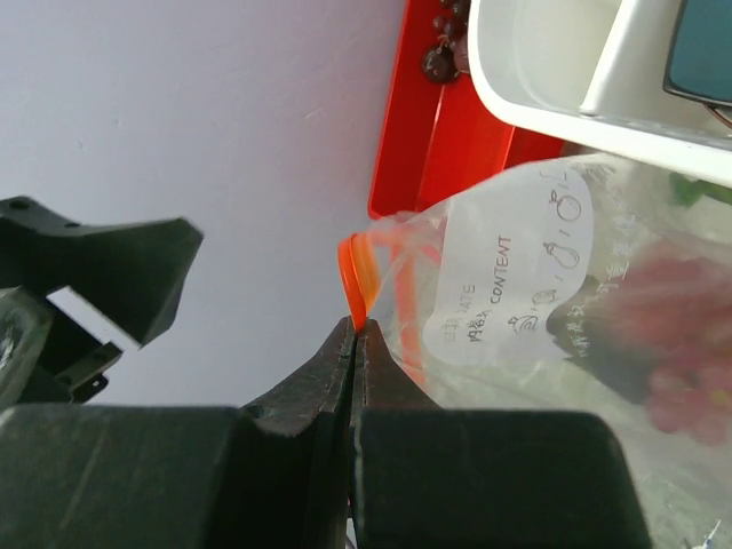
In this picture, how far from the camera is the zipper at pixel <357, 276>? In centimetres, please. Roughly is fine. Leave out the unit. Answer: 14
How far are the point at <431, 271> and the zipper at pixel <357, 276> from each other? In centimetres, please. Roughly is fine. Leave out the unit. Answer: 4
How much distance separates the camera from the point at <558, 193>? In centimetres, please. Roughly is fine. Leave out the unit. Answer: 19
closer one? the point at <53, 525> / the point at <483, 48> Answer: point at <53, 525>
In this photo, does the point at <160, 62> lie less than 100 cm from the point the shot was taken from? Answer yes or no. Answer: Yes
